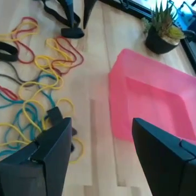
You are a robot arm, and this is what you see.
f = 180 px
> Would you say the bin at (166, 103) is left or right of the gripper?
Right.
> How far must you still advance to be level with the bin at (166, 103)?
Approximately 316 mm.
